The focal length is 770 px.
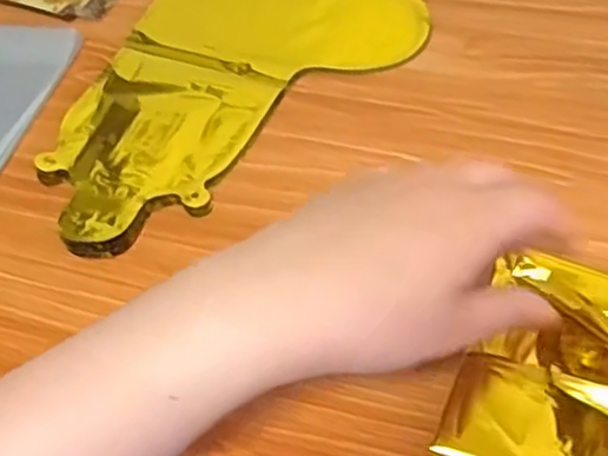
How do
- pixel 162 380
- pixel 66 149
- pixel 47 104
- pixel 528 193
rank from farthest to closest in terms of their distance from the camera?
pixel 47 104 > pixel 66 149 > pixel 528 193 > pixel 162 380

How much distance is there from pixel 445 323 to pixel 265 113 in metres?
0.22

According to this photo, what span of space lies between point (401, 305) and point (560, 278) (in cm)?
12.0

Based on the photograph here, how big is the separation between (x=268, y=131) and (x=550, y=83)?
0.566 feet

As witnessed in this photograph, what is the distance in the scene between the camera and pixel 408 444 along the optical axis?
326 mm

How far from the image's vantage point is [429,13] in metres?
0.50

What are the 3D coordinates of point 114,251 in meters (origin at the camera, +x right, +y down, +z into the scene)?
(-0.098, 0.012, 0.401)

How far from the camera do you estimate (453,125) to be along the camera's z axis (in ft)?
1.49

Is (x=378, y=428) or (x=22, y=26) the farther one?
(x=22, y=26)

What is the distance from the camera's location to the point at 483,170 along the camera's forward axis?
0.32 m

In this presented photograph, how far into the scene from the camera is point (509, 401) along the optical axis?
32.6 cm

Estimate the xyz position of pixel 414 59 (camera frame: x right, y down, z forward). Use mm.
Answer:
(69, -106, 483)

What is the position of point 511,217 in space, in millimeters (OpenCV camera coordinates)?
(79, -4, 295)

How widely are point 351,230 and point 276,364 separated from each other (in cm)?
5.4

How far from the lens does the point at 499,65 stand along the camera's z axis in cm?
47.7

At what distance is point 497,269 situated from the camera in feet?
1.24

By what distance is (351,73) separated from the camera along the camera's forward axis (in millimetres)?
480

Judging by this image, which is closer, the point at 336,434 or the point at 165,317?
the point at 165,317

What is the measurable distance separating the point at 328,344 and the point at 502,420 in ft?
0.33

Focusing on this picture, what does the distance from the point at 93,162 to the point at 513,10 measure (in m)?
0.29

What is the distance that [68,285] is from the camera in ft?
1.28

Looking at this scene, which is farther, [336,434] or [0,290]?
[0,290]

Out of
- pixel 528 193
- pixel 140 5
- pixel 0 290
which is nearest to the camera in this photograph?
pixel 528 193
